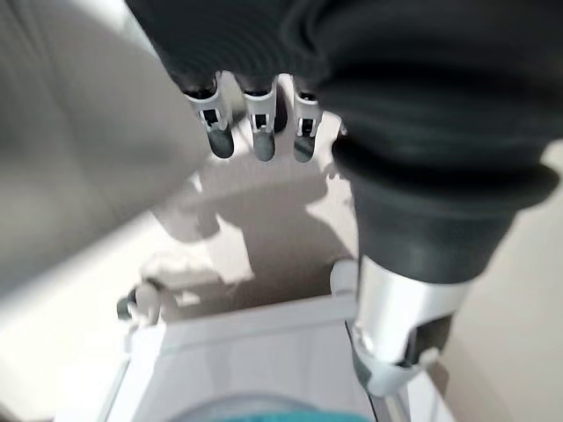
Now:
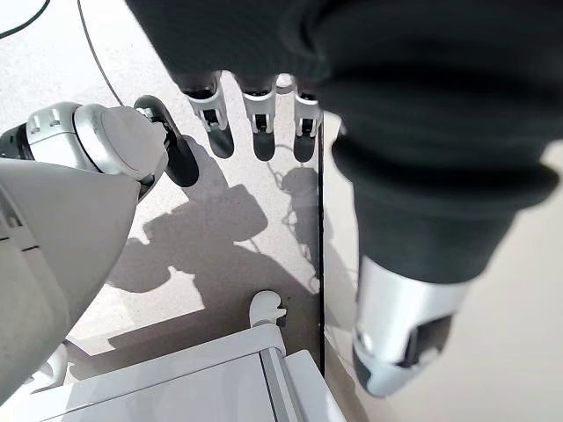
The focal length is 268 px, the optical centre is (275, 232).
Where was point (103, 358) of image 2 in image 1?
[189, 305]
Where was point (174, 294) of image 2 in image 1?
[253, 253]
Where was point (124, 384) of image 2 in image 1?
[211, 330]
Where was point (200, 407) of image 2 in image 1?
[283, 362]
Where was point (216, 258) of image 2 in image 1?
[298, 220]
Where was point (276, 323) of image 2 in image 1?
hidden
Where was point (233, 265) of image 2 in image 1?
[315, 229]
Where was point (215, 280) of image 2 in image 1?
[294, 243]
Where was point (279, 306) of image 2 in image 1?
hidden
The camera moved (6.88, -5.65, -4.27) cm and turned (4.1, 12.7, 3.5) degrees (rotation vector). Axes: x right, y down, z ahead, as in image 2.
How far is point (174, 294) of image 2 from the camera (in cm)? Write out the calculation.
Match in image 1: (253, 253)
Lens distortion: small
Corrected for the turn = (253, 253) rotated by (-4.1, -12.7, -3.5) degrees = (193, 277)
Parallax in x = 193 - 174 = 19 px
Pixels from centre = 193 - 275 = -82 px
Depth = (focal length * move right - pixels from centre * move ahead) / parallax = (268 * 6.88 - (-82) * (-4.27)) / 19 = (1843.84 - 350.14) / 19 = 1493.7 / 19 = 78.6 cm
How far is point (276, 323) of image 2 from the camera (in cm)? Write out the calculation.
Match in image 1: hidden, so can't triangulate
Depth ≈ 76.8 cm
